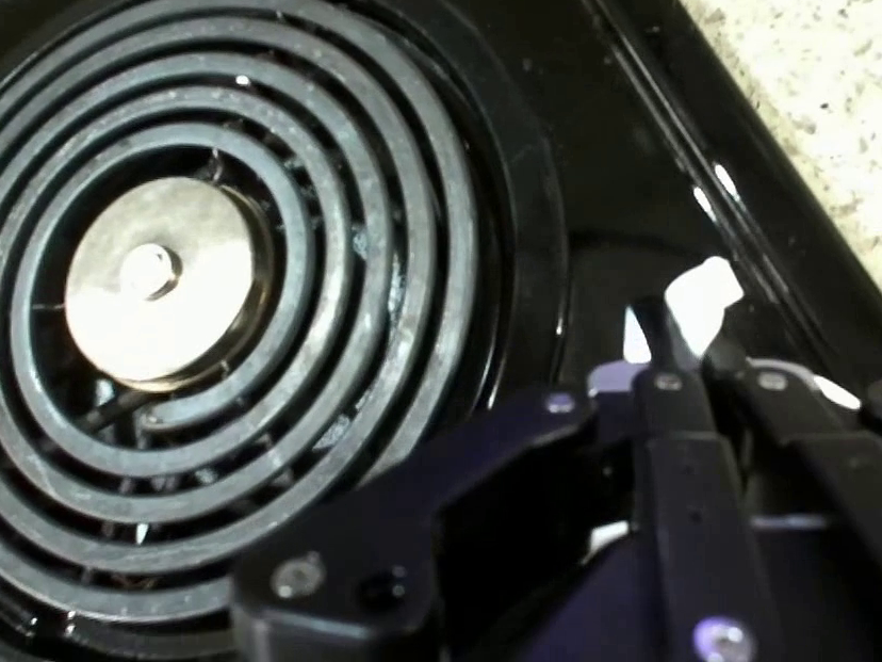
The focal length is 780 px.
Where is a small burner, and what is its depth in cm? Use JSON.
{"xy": [165, 290], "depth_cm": 22.7}
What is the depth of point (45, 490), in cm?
22.3
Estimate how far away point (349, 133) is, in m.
0.226
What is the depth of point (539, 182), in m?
0.213
